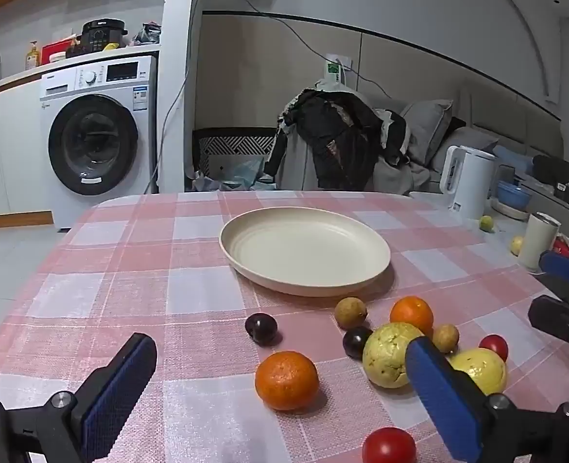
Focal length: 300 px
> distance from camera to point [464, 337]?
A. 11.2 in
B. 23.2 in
A
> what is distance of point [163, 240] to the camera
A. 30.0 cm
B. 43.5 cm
B
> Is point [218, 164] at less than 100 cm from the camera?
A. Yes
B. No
B
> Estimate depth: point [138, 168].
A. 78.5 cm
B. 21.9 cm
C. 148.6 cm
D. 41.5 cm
C
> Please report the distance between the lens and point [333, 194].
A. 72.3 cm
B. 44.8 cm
A
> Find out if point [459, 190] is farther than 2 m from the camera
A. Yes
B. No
B
